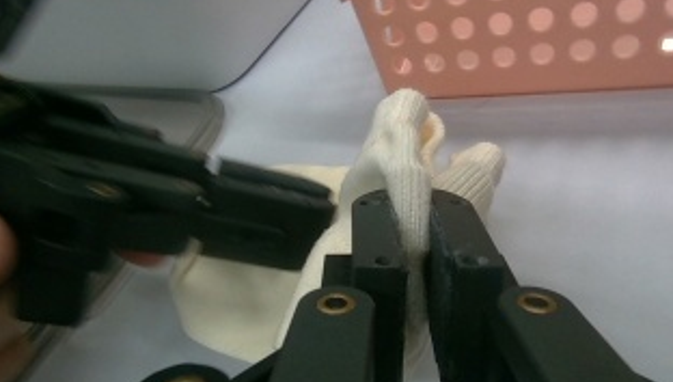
Prompt: At what distance from the camera does the sock at (404, 152) appear?
Response: approx. 113 millimeters

Prompt: Let me know the depth of the spot at (180, 22).
Response: approx. 262 millimeters

Prompt: Need depth of the spot at (656, 93) from the camera.
Response: approx. 179 millimeters

Prompt: If I drew a straight line from the spot at (287, 50) to the sock at (404, 152), how long would it be?
Response: approx. 214 millimeters

Prompt: So how far away from us is the spot at (108, 318) in this picture?
Response: approx. 204 millimeters

